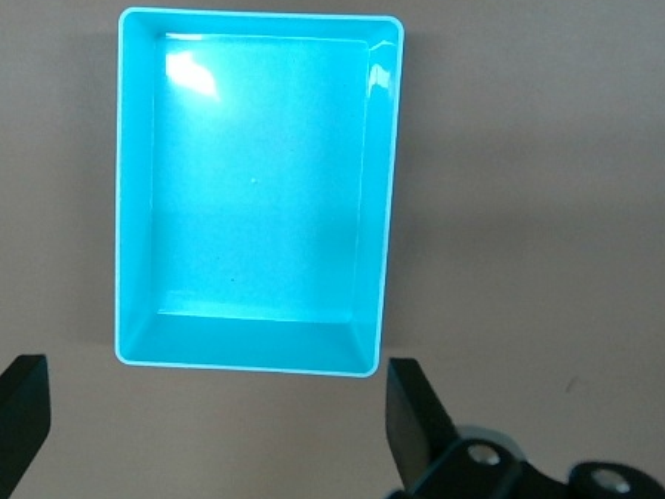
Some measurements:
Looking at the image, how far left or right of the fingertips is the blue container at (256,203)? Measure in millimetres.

It comes to 13 mm right.

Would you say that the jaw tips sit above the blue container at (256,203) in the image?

No.

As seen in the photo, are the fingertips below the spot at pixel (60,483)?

No.

